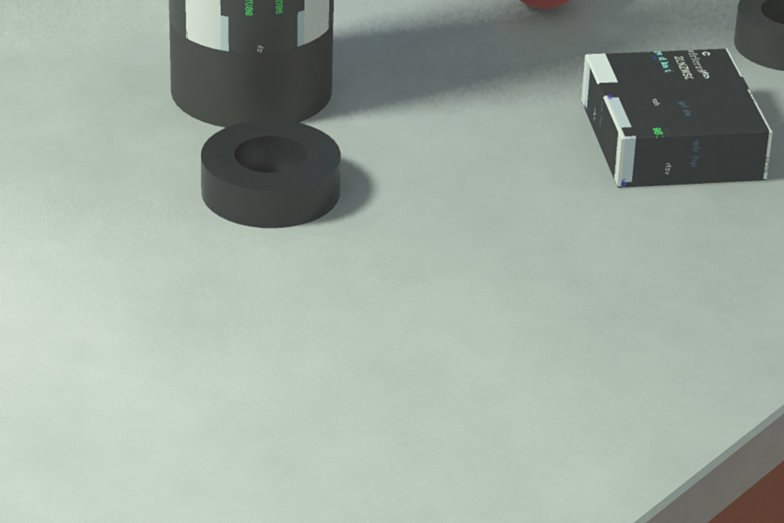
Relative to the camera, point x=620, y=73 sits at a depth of 1169 millimetres.
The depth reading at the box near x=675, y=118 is 1136 millimetres.
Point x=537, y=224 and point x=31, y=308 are 224 millimetres apart.
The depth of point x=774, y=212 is 1121 millimetres.
